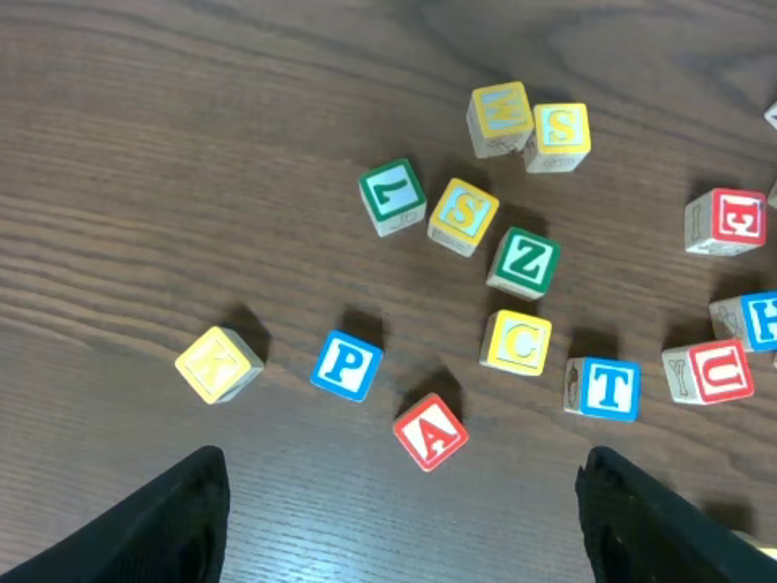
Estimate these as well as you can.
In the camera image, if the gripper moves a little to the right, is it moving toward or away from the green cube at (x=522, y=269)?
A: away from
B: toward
B
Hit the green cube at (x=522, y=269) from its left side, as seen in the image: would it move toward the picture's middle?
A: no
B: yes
A
